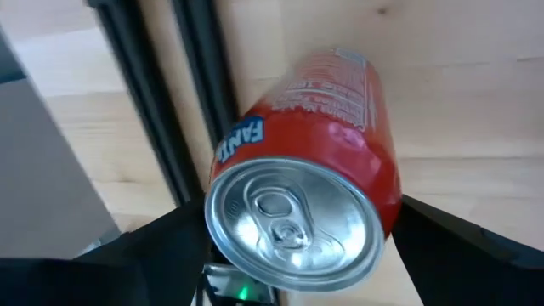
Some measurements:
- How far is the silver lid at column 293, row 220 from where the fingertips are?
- 1.0 inches
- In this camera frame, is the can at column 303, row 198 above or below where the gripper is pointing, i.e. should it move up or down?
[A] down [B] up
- B
